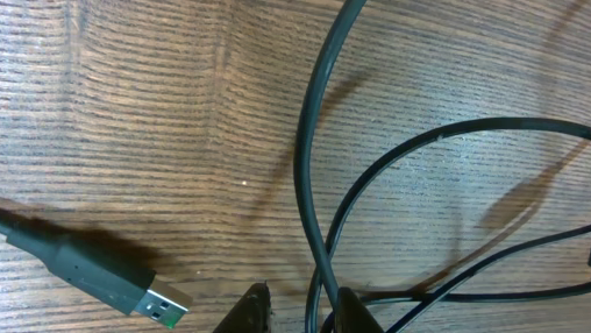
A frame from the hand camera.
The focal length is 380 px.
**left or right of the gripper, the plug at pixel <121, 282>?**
left

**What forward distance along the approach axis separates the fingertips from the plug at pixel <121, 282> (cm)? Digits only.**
0.7

